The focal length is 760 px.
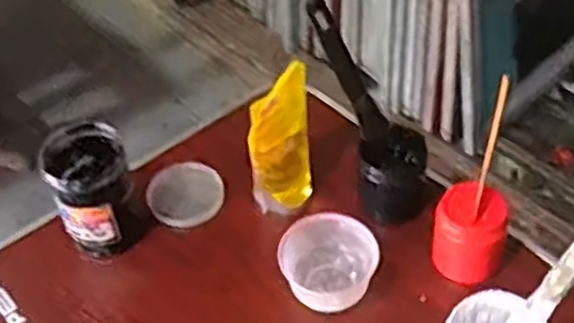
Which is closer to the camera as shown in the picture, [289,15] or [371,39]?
[371,39]

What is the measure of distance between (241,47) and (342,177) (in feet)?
4.935

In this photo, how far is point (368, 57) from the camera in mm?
1965

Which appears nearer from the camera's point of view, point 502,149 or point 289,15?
point 502,149

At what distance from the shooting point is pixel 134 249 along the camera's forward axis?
3.229 feet

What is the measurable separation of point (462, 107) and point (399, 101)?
7.62 inches

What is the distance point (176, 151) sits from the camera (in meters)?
1.119

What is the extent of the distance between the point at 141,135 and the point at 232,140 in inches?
52.16

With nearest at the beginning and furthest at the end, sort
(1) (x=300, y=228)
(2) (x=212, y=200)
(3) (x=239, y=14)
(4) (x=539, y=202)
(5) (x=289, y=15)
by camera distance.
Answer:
(1) (x=300, y=228) → (2) (x=212, y=200) → (4) (x=539, y=202) → (5) (x=289, y=15) → (3) (x=239, y=14)

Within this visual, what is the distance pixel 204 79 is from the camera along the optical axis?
247.8 centimetres

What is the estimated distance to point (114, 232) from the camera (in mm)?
945

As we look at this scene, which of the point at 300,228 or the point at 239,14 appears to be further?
the point at 239,14

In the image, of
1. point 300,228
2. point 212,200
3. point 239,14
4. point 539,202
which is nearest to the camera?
point 300,228

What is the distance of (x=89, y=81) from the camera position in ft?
7.682

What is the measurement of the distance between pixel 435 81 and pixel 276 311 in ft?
3.399

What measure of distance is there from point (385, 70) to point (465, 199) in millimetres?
1060

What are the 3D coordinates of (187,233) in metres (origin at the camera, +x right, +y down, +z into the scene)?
(-0.128, 0.093, 1.001)

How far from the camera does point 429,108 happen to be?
1.860m

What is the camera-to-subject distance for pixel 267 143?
914 millimetres

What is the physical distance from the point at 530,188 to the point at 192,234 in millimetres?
1102

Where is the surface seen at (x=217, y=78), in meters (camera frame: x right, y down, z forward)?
(-0.221, -0.266, 2.479)

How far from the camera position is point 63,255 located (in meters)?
0.992

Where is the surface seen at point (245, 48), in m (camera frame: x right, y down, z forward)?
(-0.131, -0.359, 2.456)
